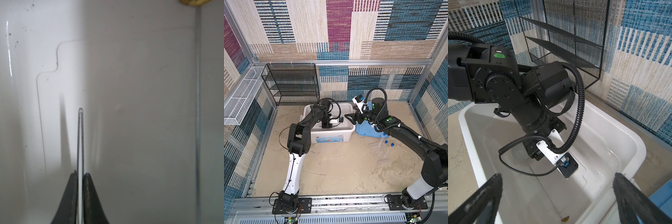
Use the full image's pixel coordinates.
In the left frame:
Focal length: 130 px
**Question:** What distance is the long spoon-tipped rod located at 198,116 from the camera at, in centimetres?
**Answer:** 10.6 cm

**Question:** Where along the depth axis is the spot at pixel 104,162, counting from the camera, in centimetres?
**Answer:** 11.0 cm

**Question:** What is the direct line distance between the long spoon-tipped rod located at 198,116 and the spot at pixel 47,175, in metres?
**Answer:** 0.131 m

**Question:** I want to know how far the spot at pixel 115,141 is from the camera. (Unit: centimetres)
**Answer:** 10.7 cm

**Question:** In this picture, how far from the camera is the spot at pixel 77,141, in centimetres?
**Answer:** 10.5 cm

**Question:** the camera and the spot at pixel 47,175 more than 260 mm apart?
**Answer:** Nope

